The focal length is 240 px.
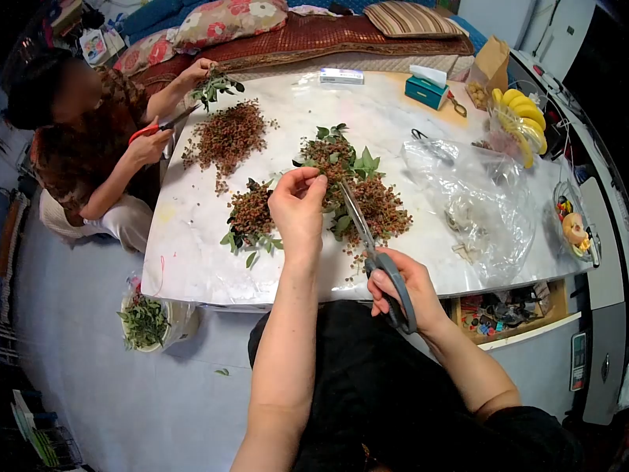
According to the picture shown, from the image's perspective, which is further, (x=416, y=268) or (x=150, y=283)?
(x=150, y=283)

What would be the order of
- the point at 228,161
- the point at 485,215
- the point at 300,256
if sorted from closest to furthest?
the point at 300,256, the point at 485,215, the point at 228,161

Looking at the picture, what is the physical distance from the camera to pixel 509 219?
0.341 metres

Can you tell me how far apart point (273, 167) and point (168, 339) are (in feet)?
1.990

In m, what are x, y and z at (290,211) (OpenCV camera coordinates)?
(-0.029, -0.029, 0.288)

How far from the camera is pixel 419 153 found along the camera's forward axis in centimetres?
42.3

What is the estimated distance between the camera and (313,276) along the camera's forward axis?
29.8 cm

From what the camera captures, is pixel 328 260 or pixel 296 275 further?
pixel 328 260

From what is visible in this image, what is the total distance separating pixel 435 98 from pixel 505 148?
9.82 inches

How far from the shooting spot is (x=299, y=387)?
0.270m

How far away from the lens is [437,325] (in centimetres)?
25.5

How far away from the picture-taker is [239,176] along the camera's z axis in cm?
54.3

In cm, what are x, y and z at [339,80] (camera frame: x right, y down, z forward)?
(7.5, -49.3, 64.8)

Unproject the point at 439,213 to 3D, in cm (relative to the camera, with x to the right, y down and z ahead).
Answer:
(26.8, -5.1, 46.8)

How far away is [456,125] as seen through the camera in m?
0.568

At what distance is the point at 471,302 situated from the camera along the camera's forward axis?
2.050ft

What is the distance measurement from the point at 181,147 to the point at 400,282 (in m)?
0.667

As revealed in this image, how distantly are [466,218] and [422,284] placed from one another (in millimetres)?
253

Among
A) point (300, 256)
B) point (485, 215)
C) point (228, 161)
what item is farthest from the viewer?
point (228, 161)

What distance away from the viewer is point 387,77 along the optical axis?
26.10 inches

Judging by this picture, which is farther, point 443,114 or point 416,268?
point 443,114

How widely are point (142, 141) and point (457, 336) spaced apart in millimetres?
699

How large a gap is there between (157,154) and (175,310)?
475mm
